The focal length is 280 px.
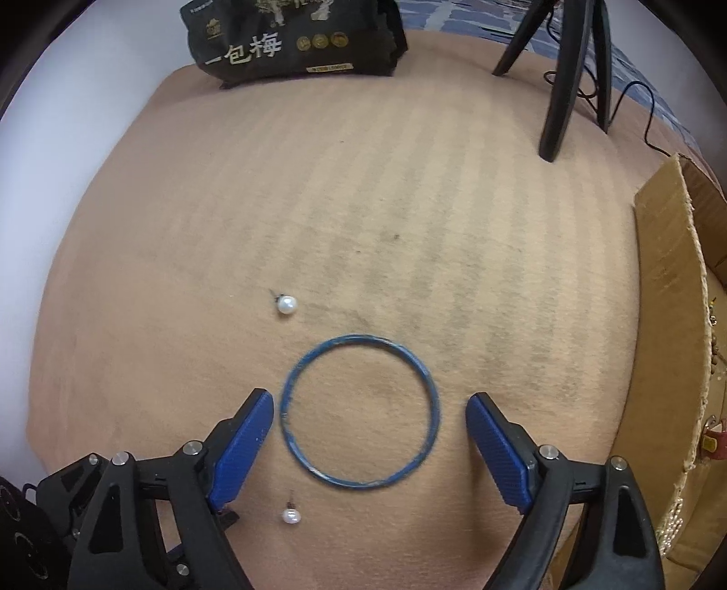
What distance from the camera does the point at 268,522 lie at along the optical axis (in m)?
0.106

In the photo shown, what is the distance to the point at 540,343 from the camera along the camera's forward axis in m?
0.111

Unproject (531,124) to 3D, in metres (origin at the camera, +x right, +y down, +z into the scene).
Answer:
(0.127, -0.147, 0.148)

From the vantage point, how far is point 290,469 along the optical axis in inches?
4.43

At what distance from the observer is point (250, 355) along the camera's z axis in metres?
0.130

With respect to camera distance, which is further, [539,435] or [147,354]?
[147,354]

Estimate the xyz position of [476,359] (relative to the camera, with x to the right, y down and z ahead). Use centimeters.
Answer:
(4.8, 1.9, 11.4)

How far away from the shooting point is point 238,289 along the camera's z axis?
5.54 inches

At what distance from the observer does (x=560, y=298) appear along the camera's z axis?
4.49 inches

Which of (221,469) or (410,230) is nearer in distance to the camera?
(221,469)

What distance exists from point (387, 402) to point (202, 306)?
11.6 cm

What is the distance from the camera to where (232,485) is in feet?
0.223

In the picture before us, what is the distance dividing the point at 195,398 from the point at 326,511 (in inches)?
3.60

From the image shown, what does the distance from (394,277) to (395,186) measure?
0.184 feet

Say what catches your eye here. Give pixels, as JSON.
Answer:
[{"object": "black snack bag", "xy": [291, 41]}, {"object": "tripod", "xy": [572, 68]}, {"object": "cardboard box", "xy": [668, 317]}, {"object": "blue bangle", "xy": [359, 410]}]

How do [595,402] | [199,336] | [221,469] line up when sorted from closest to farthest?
[221,469] → [595,402] → [199,336]

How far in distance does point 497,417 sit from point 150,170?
0.355m

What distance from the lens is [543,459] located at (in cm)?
6.5
